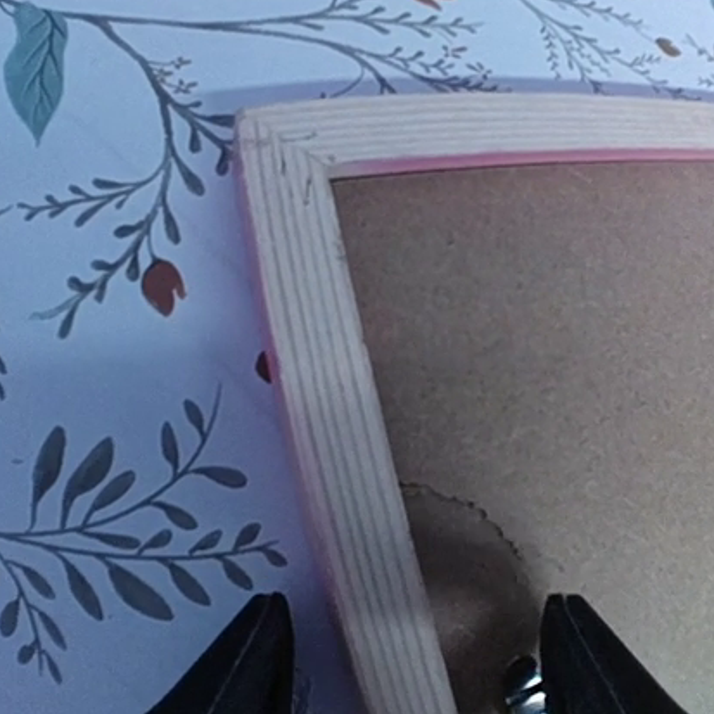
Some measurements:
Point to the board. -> (680, 412)
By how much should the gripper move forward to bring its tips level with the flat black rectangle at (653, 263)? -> I'd need a view that shows the flat black rectangle, and this one doesn't.
